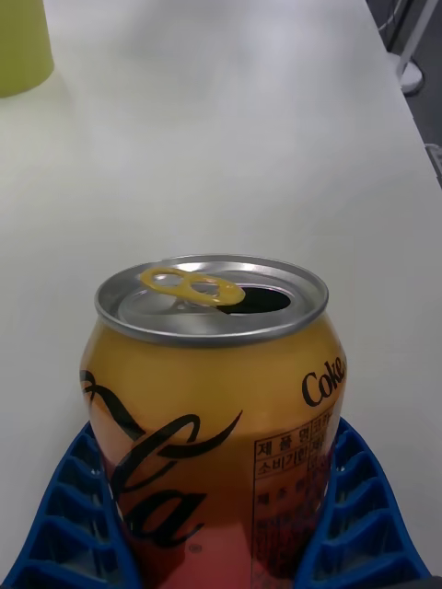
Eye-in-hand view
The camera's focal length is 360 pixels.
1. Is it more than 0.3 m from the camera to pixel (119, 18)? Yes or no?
yes
